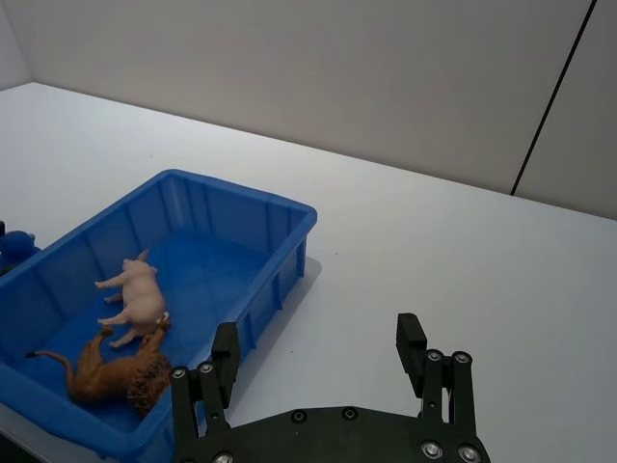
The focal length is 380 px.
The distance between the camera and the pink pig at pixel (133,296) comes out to 318 millimeters.
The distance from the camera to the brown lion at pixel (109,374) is 267 millimeters.
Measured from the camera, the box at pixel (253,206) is 377 millimeters away.
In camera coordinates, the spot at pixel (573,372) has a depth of 307 millimeters.
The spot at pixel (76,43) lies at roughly 704 millimeters from the camera.
